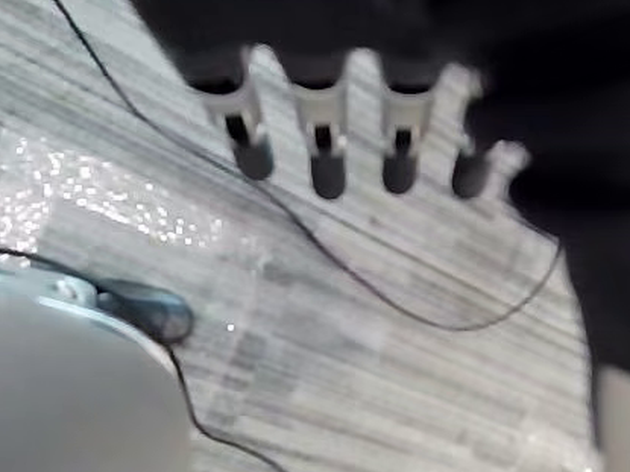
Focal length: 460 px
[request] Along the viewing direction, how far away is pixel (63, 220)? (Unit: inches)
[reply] 22.2 inches
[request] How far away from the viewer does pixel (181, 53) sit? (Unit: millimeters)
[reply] 98 millimeters
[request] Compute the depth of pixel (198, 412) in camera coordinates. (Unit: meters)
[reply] 0.575 meters
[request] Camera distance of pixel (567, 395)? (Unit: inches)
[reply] 28.0 inches
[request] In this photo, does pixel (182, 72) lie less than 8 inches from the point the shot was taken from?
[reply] Yes
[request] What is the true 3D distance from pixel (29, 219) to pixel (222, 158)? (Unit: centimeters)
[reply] 22.3 centimeters
